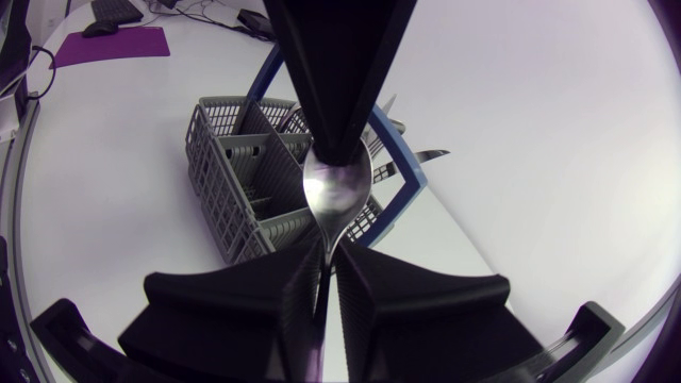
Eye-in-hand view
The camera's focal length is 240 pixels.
Give me the depth of pixel (380, 29). Round it.
7 cm
Give me the depth of pixel (245, 45). Round it.
72 cm
Give me the depth of the spoon located at (338, 189). Round it.
10 cm
